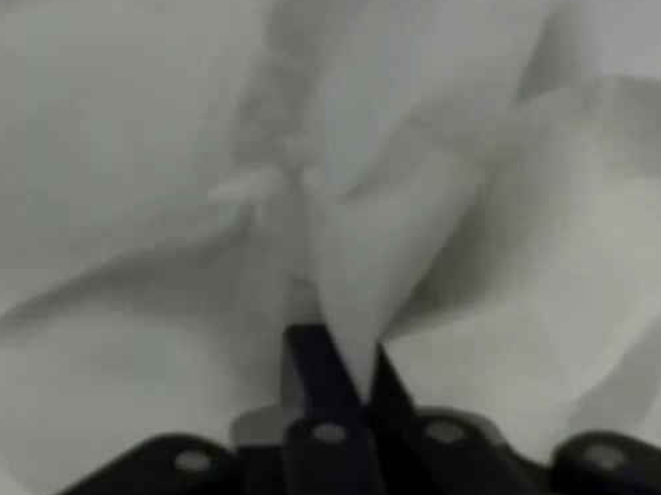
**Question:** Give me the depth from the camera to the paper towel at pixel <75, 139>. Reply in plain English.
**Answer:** The distance between the lens and the paper towel at pixel <75, 139> is 15.1 cm.

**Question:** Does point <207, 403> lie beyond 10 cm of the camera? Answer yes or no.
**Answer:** yes

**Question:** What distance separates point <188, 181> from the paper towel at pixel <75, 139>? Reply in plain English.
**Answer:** Straight-line distance, point <188, 181> to the paper towel at pixel <75, 139>: 1.9 cm.

